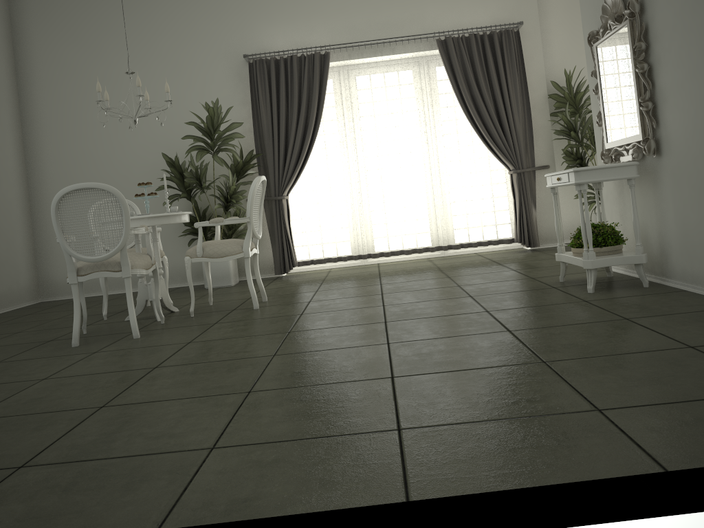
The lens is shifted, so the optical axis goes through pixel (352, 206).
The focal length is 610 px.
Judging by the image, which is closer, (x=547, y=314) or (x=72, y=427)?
(x=72, y=427)

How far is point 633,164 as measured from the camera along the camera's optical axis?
3.84 m

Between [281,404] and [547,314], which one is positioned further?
[547,314]

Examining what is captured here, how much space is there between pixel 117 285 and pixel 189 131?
81.6 inches

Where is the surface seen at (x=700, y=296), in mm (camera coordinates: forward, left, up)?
(3389, -1944, -503)

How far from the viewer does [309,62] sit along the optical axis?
7151mm

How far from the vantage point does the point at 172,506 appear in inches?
60.2

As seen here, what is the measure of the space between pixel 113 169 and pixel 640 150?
5.90 metres

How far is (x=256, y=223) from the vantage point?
16.5ft

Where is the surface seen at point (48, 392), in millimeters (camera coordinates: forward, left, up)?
(2837, 1419, -871)

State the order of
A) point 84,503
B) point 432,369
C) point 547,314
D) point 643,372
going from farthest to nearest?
1. point 547,314
2. point 432,369
3. point 643,372
4. point 84,503

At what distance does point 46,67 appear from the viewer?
7.45 meters

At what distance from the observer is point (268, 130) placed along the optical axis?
7.12 metres

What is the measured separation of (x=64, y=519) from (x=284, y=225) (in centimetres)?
552

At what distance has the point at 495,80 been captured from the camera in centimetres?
701

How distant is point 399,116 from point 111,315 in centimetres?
390

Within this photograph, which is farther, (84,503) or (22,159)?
(22,159)

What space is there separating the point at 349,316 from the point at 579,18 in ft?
18.0

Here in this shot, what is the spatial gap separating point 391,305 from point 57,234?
2.28m

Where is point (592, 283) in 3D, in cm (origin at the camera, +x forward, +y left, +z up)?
(388, -154, -49)

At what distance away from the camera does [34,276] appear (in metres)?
7.38

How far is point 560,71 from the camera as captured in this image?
7548 millimetres

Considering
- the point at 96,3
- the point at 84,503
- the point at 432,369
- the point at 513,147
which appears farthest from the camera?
the point at 96,3
